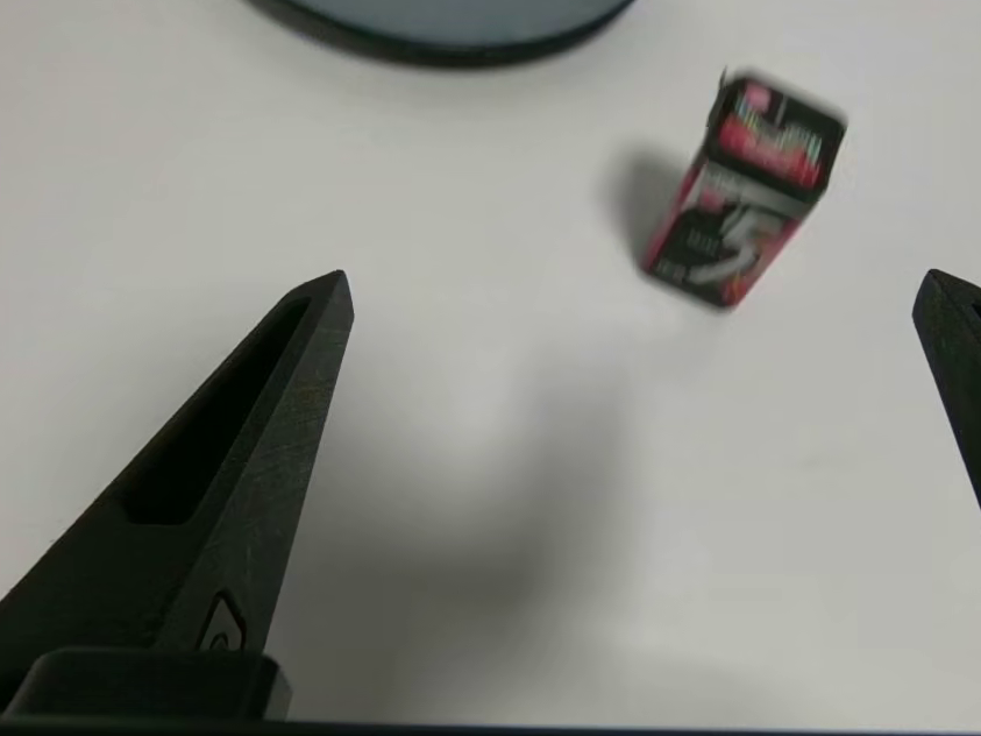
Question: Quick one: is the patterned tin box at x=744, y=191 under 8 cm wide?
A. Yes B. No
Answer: A.

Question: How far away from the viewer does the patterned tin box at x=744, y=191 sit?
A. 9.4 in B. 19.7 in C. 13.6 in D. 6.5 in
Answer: A.

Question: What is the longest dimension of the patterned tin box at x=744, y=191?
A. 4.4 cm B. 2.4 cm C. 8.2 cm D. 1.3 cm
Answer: C.

